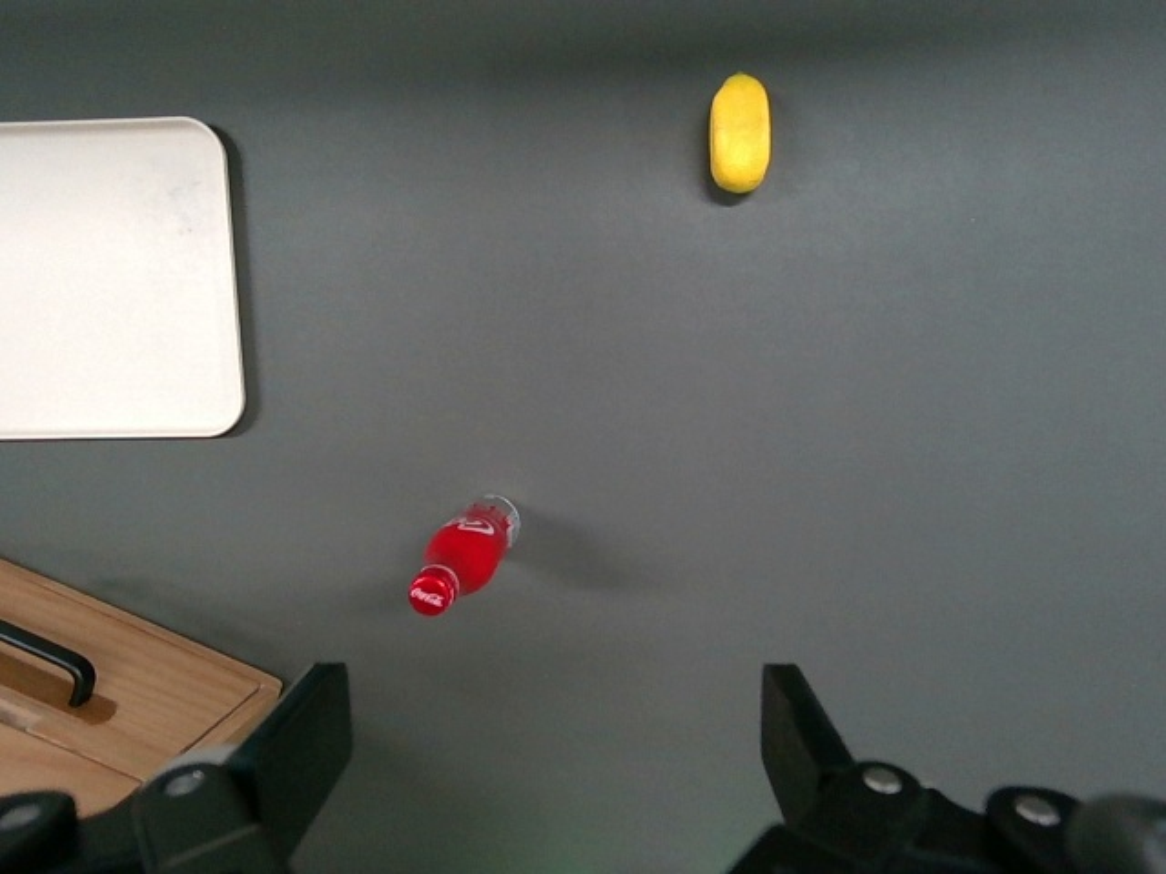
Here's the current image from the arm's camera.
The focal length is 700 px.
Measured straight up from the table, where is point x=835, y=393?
Its height is 0 in.
